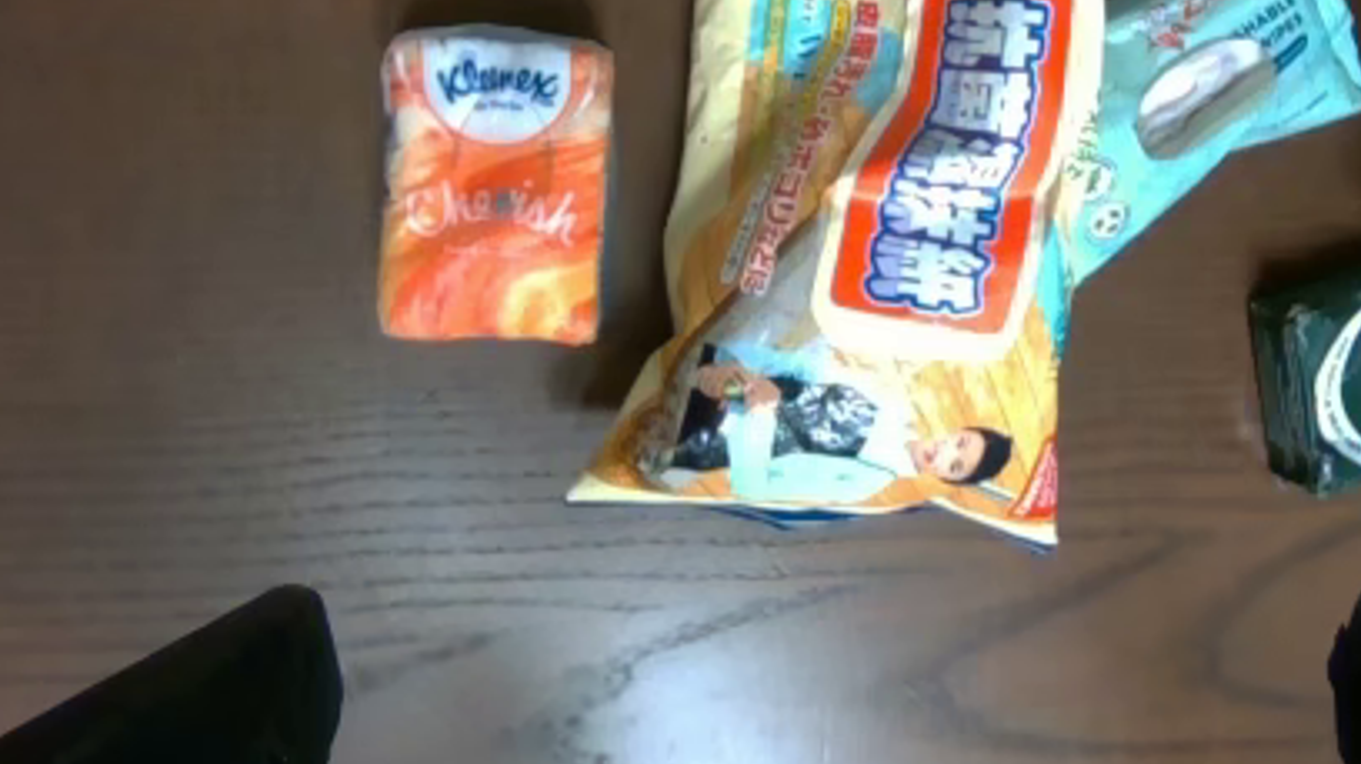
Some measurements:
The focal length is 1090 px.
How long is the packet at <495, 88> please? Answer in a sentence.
I'd guess 0.073 meters.

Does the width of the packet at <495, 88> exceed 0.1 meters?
no

